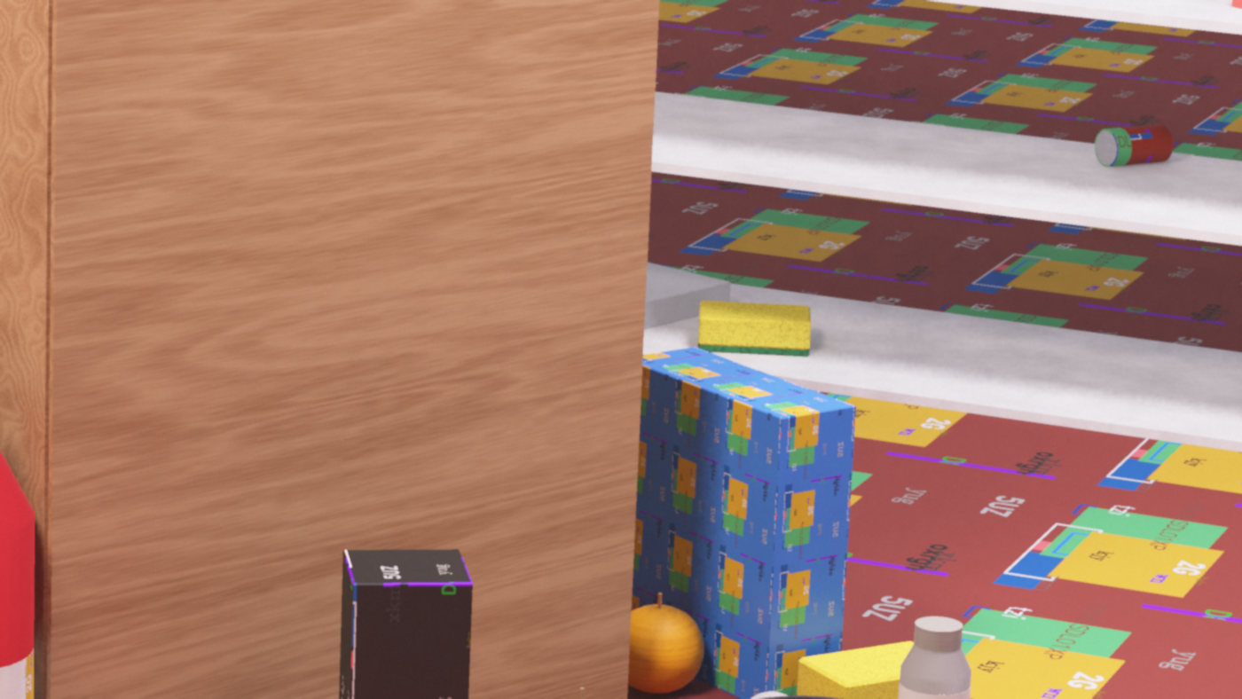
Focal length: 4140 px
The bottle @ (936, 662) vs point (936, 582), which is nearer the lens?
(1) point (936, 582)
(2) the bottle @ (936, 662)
(2) the bottle @ (936, 662)
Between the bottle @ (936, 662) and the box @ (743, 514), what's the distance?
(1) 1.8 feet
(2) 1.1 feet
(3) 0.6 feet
(3) 0.6 feet
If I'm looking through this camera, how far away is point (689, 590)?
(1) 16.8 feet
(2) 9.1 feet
(2) 9.1 feet
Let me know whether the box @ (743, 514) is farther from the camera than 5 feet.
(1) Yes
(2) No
(1) Yes
